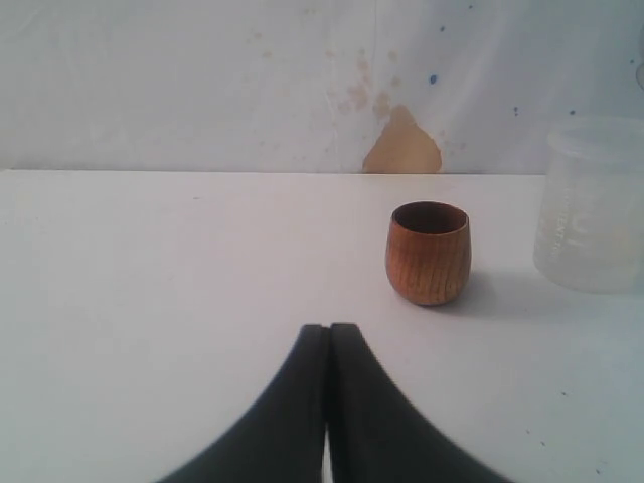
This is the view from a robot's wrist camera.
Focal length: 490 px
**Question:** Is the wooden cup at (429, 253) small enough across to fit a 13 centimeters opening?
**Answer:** Yes.

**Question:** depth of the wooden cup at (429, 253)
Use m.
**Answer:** 0.414

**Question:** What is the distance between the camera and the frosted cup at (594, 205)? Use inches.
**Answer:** 17.0

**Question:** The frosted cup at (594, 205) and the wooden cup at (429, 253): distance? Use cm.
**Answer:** 15.3

